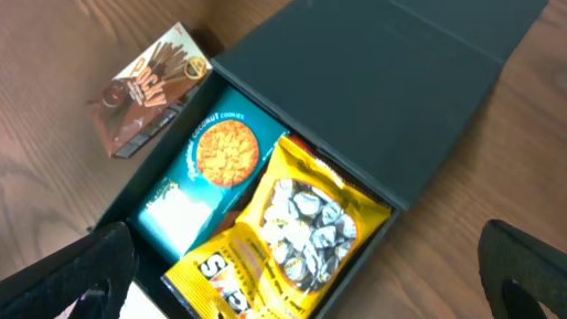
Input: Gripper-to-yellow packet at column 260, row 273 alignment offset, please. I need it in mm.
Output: left by 33, down by 165
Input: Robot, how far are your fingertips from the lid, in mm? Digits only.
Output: 251
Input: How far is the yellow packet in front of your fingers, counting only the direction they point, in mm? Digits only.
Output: 141
